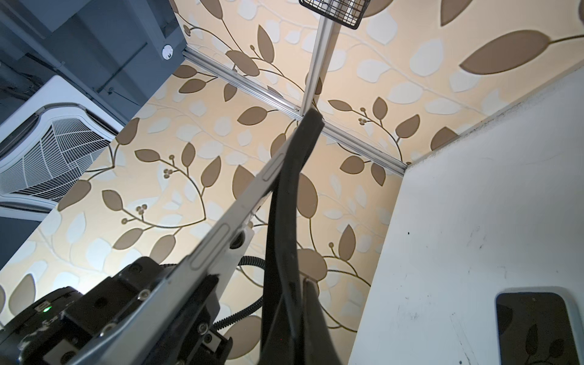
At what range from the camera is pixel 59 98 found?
1.460m

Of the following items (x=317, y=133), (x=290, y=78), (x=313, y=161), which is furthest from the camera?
(x=313, y=161)

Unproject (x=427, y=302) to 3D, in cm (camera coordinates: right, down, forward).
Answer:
(24.1, 22.0, 38.6)

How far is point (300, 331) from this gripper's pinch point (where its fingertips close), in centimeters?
2.8

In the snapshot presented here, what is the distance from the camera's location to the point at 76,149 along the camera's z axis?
1.673 m

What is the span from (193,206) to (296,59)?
0.540 meters

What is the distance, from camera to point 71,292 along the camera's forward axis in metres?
0.183

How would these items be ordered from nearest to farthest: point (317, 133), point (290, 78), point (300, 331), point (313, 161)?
1. point (300, 331)
2. point (317, 133)
3. point (290, 78)
4. point (313, 161)

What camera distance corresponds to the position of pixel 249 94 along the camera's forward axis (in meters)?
0.813

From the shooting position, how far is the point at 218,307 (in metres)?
0.140

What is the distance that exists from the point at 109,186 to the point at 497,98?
3.496ft

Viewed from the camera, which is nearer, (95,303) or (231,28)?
(95,303)

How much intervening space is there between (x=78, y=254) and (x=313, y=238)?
68.9 centimetres

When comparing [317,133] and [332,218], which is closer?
[317,133]

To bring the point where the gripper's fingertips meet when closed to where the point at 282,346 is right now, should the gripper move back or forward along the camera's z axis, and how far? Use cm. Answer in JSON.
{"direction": "back", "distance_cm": 3.4}

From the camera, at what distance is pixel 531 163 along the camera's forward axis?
32.1 centimetres

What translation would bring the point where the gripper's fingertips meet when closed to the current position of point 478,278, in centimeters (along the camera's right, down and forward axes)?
(27.8, 9.5, 22.2)

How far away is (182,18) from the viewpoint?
2.257 feet

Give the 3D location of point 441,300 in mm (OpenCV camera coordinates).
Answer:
(248, 202, 358)

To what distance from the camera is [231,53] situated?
28.26 inches

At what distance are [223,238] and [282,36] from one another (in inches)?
24.55

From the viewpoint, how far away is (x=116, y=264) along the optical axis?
59.1 centimetres

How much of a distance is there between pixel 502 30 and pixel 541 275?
0.367 meters

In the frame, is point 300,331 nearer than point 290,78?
Yes

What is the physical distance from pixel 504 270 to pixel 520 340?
3.35 inches

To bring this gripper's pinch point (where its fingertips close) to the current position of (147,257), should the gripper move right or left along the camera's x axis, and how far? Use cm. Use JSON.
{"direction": "left", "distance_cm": 11.3}

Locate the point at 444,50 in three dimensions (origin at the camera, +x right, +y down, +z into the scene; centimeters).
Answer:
(29.3, -24.2, 41.4)
